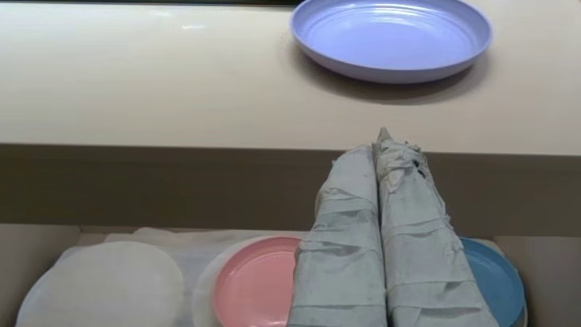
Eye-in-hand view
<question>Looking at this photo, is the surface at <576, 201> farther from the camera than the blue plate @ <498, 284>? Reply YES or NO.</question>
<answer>NO</answer>
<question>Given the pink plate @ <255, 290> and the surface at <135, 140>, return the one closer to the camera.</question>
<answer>the surface at <135, 140></answer>
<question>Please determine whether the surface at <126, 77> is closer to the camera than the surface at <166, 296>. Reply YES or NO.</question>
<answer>YES</answer>
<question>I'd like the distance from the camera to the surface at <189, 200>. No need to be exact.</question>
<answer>about 43 cm</answer>
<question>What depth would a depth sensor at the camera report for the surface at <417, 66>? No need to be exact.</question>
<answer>about 47 cm</answer>
